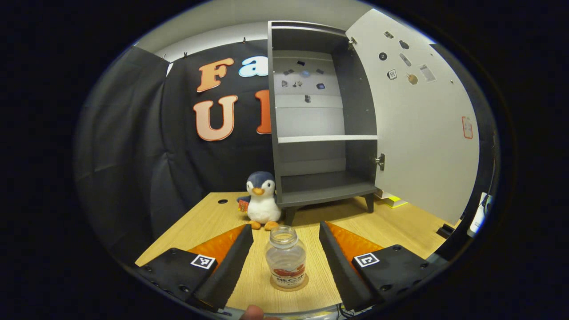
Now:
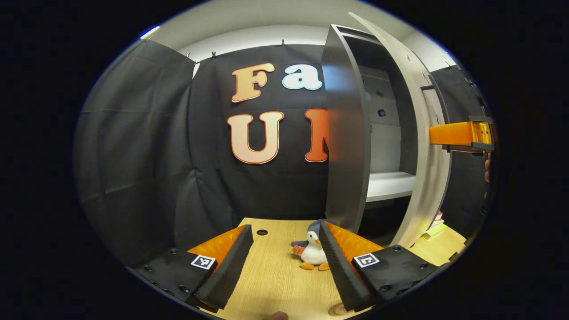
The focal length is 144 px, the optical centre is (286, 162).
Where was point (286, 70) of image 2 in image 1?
[243, 62]
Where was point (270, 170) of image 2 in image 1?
[228, 145]
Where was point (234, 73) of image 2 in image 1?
[200, 68]
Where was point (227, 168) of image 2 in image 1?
[193, 149]
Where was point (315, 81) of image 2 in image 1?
[266, 68]
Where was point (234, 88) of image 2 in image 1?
[200, 80]
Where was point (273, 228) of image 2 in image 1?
[233, 197]
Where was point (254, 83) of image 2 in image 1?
[216, 75]
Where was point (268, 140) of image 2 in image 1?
[225, 119]
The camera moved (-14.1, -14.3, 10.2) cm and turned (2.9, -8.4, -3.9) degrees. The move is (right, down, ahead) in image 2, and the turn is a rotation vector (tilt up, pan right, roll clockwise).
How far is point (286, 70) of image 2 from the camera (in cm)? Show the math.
Same point in image 1: (243, 62)
Lens distortion: too large to triangulate
Depth ≈ 71.5 cm
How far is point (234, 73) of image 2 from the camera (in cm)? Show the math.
Same point in image 1: (200, 68)
Lens distortion: too large to triangulate
Depth ≈ 71.9 cm
